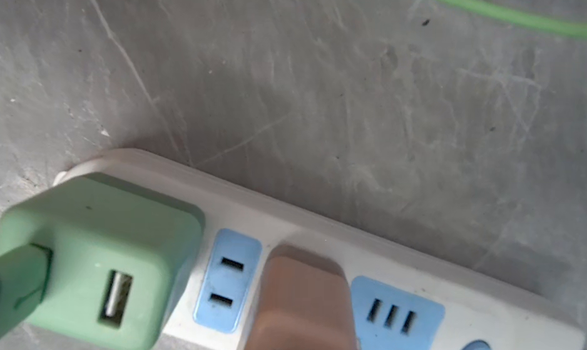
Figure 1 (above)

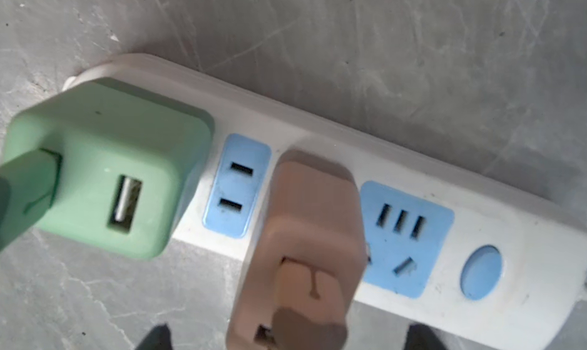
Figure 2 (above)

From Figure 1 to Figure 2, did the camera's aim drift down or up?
down
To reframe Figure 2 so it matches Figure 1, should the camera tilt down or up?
up
